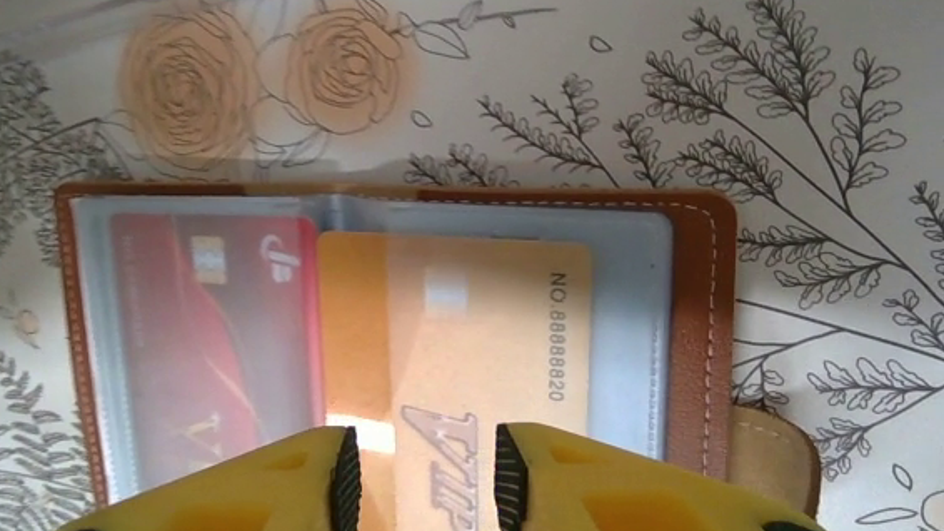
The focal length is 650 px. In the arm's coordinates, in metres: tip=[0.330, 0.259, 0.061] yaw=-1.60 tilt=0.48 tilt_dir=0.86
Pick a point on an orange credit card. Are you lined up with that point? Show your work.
Orange credit card: at (454, 338)
Going straight down, the gripper lands at: (491, 367)
Error right in the image: about -0.007 m
Error up in the image: about 0.005 m
Image right, in the arm's axes = (cos(yaw), sin(yaw)) = (cos(-1.60), sin(-1.60)) = (-0.029, -1.000)
Image up, in the arm's axes = (-sin(yaw), cos(yaw)) = (1.000, -0.029)
Move = error right * image right + error up * image up = -0.007 * (-0.029, -1.000) + 0.005 * (1.000, -0.029) = (0.005, 0.007) m
Target = tip + move = (0.330, 0.259) + (0.005, 0.007) = (0.335, 0.266) m
Length of the move = sqrt(0.005^2 + 0.007^2) = 0.009 m
Lined up (within 0.02 m)? 0.009 < 0.02, so yes
